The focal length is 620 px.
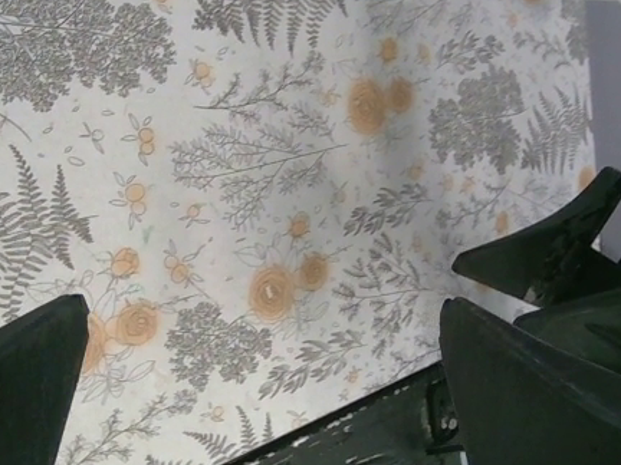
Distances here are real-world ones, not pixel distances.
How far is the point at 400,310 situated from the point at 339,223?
0.10 meters

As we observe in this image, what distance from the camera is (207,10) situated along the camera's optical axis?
0.41 metres

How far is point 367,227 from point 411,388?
0.15 m

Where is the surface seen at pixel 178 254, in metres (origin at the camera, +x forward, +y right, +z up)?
(0.400, -0.087, -0.014)

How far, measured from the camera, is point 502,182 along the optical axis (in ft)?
2.06

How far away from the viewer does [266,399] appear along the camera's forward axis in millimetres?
450

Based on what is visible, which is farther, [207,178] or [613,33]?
[613,33]

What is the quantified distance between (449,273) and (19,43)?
1.338 ft

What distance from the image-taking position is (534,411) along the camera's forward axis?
100 mm

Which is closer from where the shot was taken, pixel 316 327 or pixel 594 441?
pixel 594 441

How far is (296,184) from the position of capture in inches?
18.14

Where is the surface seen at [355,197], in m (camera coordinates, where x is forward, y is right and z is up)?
(0.501, 0.035, 0.028)

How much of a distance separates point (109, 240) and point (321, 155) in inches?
7.06

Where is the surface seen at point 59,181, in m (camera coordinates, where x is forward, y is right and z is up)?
(0.348, -0.145, 0.030)

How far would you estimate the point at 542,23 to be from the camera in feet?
2.19

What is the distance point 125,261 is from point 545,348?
1.014ft

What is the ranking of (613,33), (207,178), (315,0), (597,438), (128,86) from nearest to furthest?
(597,438)
(128,86)
(207,178)
(315,0)
(613,33)

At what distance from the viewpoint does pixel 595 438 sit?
0.268 feet

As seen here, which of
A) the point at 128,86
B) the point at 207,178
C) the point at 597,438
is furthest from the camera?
the point at 207,178

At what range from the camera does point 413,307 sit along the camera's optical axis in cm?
55.1

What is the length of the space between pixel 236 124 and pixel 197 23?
71 mm

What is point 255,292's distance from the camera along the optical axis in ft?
1.44

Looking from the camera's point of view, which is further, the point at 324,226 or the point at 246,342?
the point at 324,226
